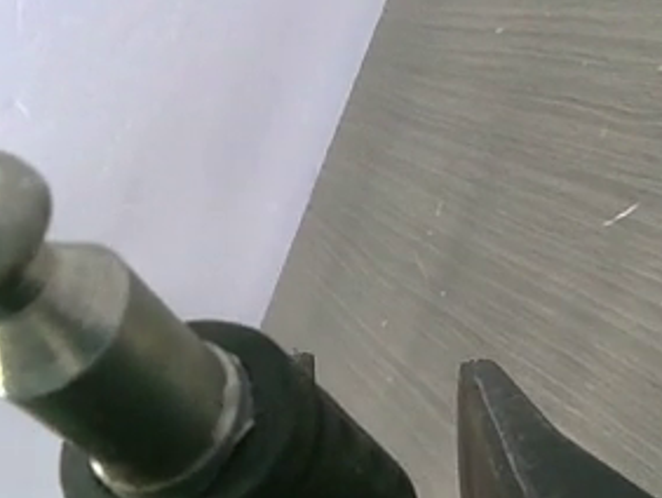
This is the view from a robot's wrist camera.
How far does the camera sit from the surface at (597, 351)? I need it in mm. Around 438 mm.
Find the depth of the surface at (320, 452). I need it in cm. The depth is 8.0 cm.
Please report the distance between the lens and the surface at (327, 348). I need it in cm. About 72.3 cm.
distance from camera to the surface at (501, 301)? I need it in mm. Somewhere near 525 mm.
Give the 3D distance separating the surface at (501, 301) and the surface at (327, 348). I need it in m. Somewhere around 0.227 m.
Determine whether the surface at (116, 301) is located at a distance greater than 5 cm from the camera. yes
